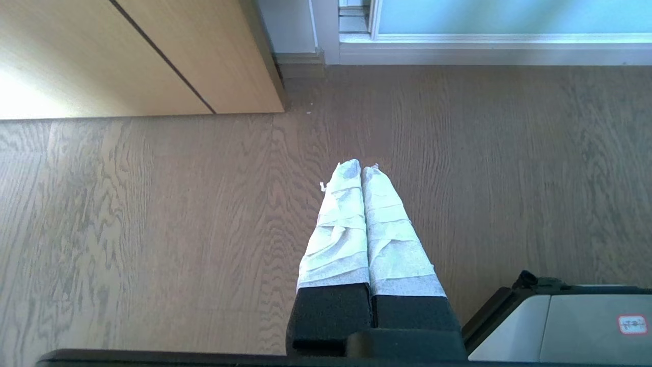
Which of the light wood door near [132, 55] and the spot at pixel [347, 27] is at the greater distance from the camera? Tell me briefly.
I think the spot at pixel [347, 27].
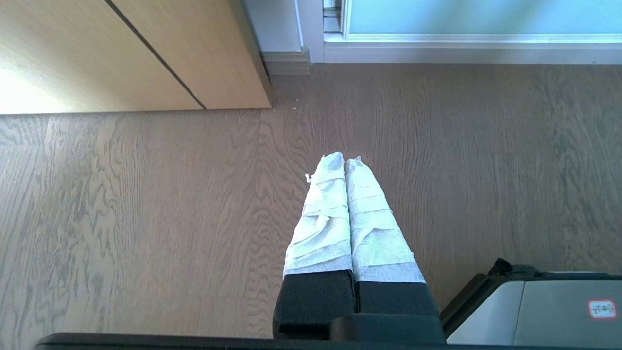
Which of the light wood door near [122, 54] and the spot at pixel [77, 194] is at the greater distance from the camera? Tell me briefly.
I think the spot at pixel [77, 194].
